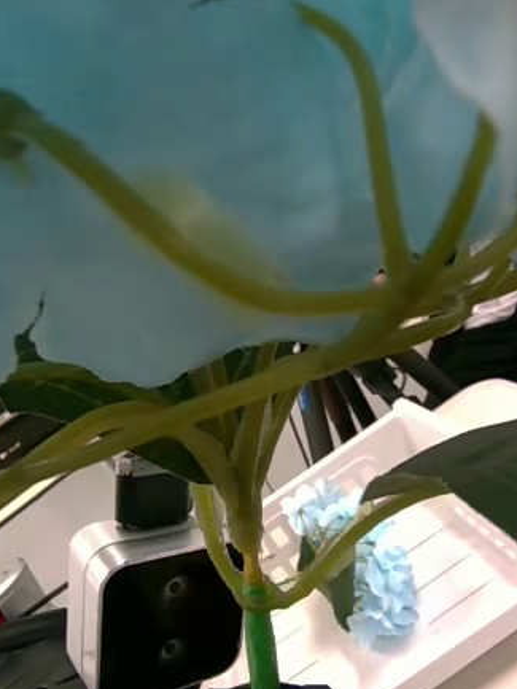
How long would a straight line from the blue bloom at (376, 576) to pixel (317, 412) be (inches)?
18 in
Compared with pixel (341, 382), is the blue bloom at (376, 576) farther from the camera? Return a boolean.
false
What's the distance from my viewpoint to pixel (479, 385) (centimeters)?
91 cm
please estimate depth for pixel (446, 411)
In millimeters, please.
900 mm
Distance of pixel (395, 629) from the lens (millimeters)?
531 mm
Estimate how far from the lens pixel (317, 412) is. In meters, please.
0.99 m
